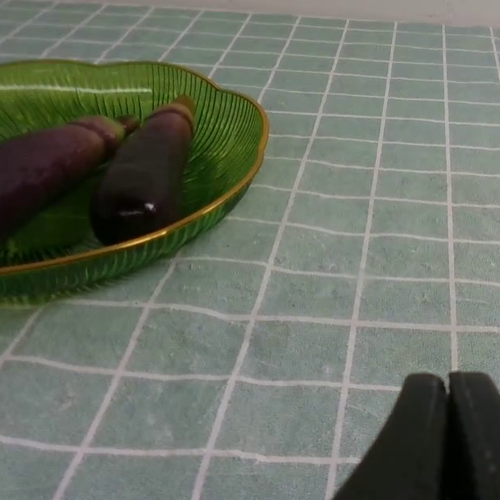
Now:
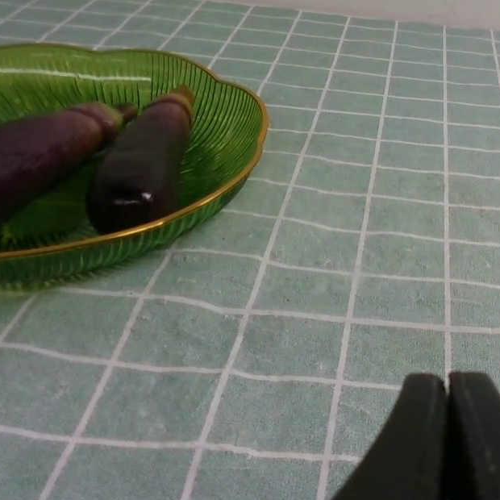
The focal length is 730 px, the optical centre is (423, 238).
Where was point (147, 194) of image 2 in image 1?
[150, 205]
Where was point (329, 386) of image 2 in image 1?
[335, 390]
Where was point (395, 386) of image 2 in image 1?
[397, 388]
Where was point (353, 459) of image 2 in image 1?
[356, 461]
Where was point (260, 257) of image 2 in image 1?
[264, 263]
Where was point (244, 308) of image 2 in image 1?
[250, 314]
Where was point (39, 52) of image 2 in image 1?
[40, 67]
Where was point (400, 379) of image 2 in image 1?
[402, 380]
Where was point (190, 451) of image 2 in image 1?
[198, 458]
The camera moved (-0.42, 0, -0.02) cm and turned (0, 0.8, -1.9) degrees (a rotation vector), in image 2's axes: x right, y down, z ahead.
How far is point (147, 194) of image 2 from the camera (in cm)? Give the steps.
Match in image 1: (150, 205)
Lens distortion: small
Without the rotation = (150, 205) rotated by (0, -0.8, 1.9) degrees = (140, 196)
Parallax in x = 140 - 147 = -7 px, too small to triangulate
Depth ≈ 35.6 cm
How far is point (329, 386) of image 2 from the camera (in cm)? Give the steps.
Match in image 1: (335, 390)
Lens distortion: small
Without the rotation = (335, 390) rotated by (0, -0.8, 1.9) degrees = (320, 387)
Parallax in x = 320 - 329 = -9 px, too small to triangulate
Depth ≈ 31.5 cm
